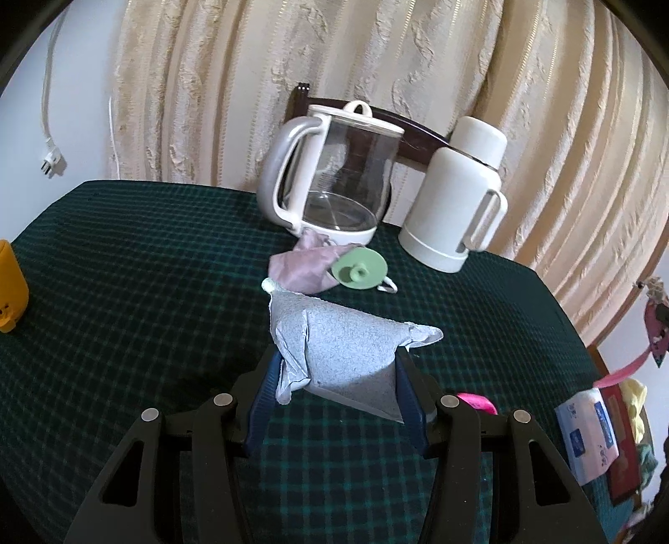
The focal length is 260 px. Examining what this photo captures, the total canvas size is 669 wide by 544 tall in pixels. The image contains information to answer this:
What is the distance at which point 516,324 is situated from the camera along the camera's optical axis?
0.336 m

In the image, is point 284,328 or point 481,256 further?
point 481,256

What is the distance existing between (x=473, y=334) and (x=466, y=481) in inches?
11.46

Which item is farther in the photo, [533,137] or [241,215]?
[533,137]

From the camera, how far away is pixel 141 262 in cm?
24.0

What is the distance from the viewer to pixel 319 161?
284mm

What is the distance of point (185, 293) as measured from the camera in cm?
22.9

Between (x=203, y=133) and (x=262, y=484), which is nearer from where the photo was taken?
(x=262, y=484)

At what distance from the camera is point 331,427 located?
17.2cm

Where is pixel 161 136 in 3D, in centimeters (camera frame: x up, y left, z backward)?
(33.9, 39.9, -42.0)

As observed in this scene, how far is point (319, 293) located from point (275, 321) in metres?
0.160

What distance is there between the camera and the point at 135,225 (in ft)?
0.925

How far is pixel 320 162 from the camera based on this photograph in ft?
0.938

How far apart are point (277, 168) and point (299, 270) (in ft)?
0.371

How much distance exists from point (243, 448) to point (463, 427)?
0.065 m

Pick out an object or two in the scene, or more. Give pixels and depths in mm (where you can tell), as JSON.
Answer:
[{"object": "green disc", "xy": [359, 271], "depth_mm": 282}, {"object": "white flask", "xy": [455, 188], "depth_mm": 318}, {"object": "green checked tablecloth", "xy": [125, 271], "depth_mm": 222}, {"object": "lilac pouch", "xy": [301, 268], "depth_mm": 254}, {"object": "grey pouch", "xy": [346, 347], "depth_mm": 111}, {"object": "glass kettle", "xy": [334, 176]}]

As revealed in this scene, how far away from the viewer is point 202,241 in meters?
0.296

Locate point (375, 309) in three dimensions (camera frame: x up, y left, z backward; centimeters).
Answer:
(-2.8, -4.5, -28.3)
